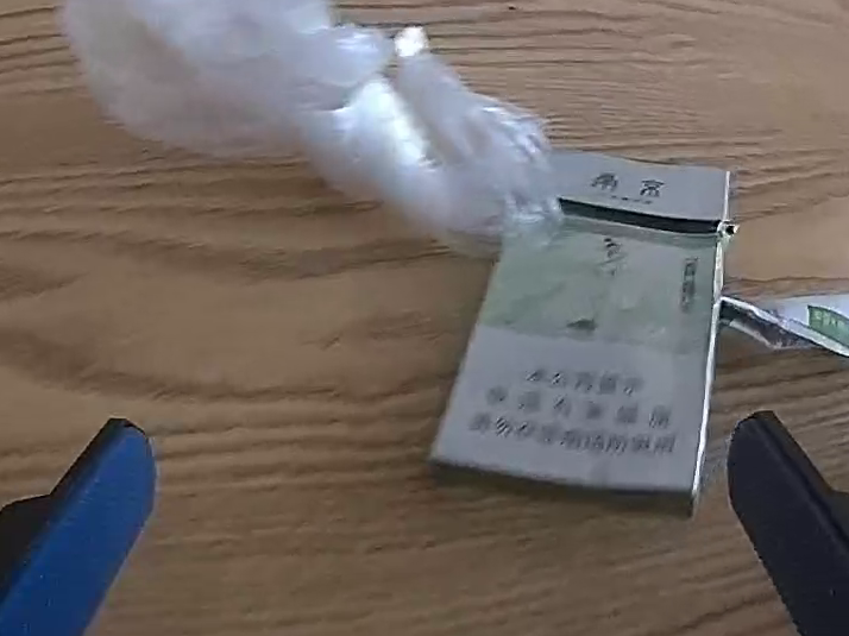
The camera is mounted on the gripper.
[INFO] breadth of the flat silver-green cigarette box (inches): 2.2
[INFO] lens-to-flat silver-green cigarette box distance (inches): 6.3
